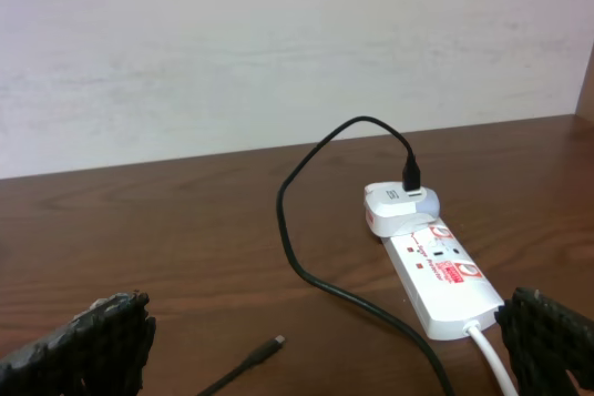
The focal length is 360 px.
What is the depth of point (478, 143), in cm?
57.5
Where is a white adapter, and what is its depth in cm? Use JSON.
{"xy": [401, 211], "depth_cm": 34.0}
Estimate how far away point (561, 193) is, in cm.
43.4
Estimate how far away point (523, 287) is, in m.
0.310
